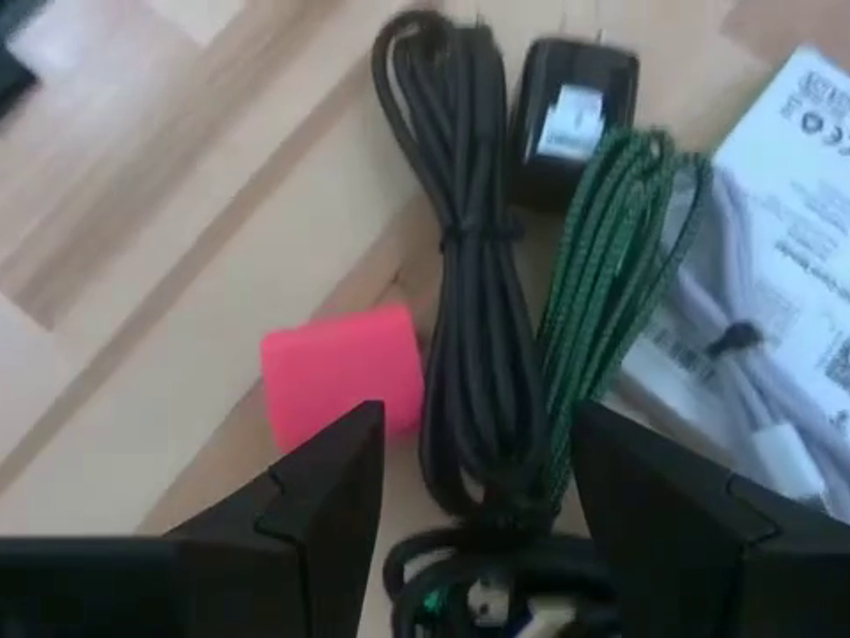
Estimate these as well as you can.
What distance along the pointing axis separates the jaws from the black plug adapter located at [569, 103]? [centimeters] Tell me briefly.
That'd be 6.7 cm.
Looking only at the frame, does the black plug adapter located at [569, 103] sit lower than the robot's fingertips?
No.
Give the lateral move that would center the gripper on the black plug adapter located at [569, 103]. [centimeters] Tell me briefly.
2.7 cm to the right or so.
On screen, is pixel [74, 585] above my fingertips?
No.
